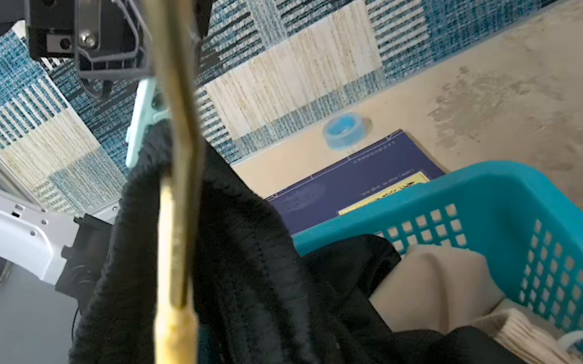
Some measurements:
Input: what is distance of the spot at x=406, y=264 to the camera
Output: 33.9cm or so.
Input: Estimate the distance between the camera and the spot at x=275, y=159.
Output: Depth: 67.4cm.
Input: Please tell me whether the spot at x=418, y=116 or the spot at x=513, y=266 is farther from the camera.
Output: The spot at x=418, y=116 is deeper.
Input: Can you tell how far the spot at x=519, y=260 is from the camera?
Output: The spot at x=519, y=260 sits about 36.9cm away.
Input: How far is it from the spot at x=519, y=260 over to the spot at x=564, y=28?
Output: Around 36.8cm.
